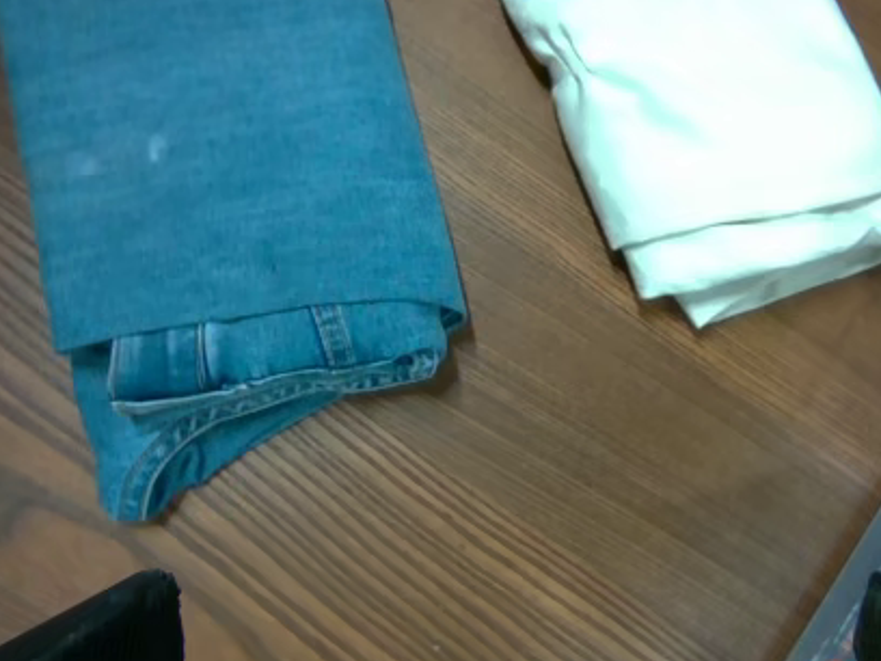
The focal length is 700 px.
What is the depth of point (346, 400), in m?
0.344
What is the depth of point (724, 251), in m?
0.348
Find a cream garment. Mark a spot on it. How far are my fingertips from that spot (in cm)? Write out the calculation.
Where the fingertips would meet: at (516, 606), depth ≈ 9.5 cm
Cream garment: at (735, 141), depth ≈ 35.0 cm
Ahead = object depth - fingertip depth = 35.0 - 9.5 = 25.5 cm
Right of the fingertips ≈ 10.7 cm
Down from the fingertips ≈ -14.2 cm
Distance = sqrt(ahead^2 + right^2 + down^2) = sqrt(25.5^2 + 10.7^2 + (-14.2)^2) = 31.1 cm
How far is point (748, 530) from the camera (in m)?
0.366
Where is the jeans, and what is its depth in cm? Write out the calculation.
Position in the image: (247, 255)
Edges: (40, 251), (423, 155)
Size in the image = sqrt((423 - 40)^2 + (251 - 155)^2) = 395 px
True size ≈ 17.2 cm
Depth = focal length * true size / size in the image = 700 * 17.2 / 395 = 30.5 cm
